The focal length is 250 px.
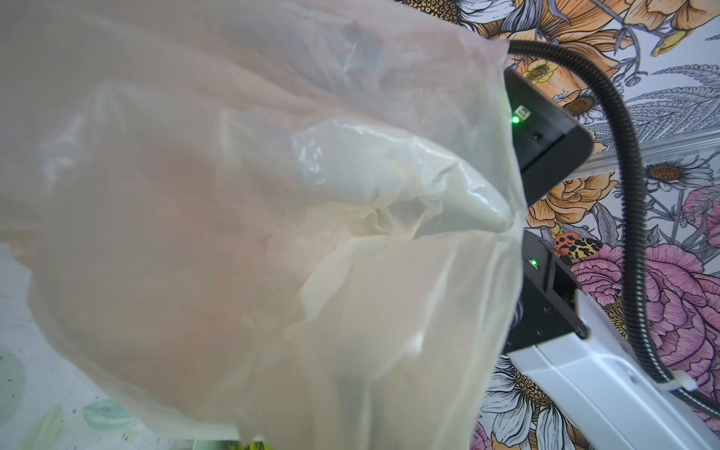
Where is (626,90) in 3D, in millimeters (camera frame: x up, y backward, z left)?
(245, -524, -573)

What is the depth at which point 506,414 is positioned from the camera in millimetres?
649

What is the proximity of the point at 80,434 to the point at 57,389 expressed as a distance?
0.036 meters

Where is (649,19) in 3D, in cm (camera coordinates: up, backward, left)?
(30.4, -41.6, -49.3)

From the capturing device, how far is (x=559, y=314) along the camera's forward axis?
0.160 meters

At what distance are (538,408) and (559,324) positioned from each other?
66.6 cm

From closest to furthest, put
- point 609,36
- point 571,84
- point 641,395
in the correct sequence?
1. point 641,395
2. point 609,36
3. point 571,84

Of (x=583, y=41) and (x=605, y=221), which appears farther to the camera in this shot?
(x=605, y=221)

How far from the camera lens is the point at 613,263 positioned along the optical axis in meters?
0.613

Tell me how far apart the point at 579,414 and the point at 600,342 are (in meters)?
0.053

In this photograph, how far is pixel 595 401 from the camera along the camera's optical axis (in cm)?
16.6

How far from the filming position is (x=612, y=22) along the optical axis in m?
0.427

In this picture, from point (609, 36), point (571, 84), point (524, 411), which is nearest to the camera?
point (609, 36)

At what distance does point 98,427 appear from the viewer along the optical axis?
7.54 inches

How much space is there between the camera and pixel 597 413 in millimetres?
167

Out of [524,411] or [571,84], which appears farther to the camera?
[524,411]

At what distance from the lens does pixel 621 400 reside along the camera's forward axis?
0.158 metres

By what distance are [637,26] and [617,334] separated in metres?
0.545

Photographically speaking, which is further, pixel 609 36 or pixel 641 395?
pixel 609 36

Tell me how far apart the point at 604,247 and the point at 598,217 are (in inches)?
3.05

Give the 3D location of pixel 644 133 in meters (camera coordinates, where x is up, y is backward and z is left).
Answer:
(0.186, -0.606, -0.706)

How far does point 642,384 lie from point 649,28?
579 millimetres

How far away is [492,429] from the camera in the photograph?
2.154 feet
